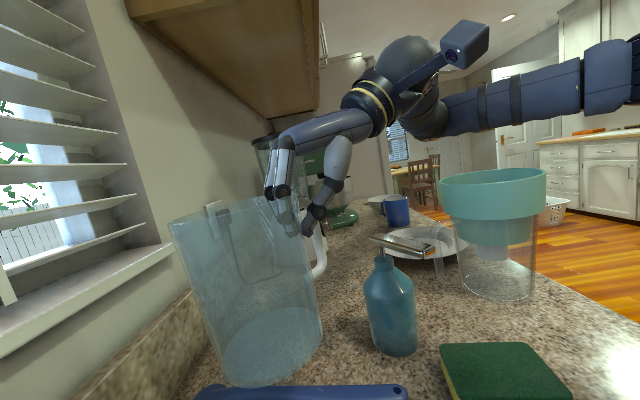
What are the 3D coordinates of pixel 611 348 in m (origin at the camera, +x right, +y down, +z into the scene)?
(0.339, 0.173, 0.265)

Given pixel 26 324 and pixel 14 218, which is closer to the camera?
pixel 26 324

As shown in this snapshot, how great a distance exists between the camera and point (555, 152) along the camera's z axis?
279.2 centimetres

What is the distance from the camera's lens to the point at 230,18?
1.506ft

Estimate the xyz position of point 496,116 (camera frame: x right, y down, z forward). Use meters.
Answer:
(0.334, -0.158, 0.431)

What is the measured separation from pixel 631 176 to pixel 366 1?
2926 millimetres

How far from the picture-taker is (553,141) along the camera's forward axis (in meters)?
2.767

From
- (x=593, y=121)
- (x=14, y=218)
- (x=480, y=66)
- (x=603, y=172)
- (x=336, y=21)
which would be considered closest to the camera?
(x=14, y=218)

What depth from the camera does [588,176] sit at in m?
2.494

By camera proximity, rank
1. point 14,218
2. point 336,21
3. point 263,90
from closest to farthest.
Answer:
1. point 14,218
2. point 263,90
3. point 336,21

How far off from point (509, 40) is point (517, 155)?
171.0 cm

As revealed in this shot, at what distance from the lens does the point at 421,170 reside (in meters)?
4.115

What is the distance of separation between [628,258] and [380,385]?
2827 millimetres

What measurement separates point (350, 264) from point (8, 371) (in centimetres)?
53.0

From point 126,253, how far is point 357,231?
66.1cm

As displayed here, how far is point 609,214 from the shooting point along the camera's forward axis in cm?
237.0

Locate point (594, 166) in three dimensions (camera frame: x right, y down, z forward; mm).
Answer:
(2911, -355, 2421)

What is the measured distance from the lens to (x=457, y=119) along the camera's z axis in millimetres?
481

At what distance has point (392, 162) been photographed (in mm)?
5365

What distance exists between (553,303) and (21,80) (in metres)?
0.730

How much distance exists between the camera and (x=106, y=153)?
0.351 meters

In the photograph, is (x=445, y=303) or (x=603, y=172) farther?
(x=603, y=172)

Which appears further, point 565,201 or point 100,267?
point 565,201
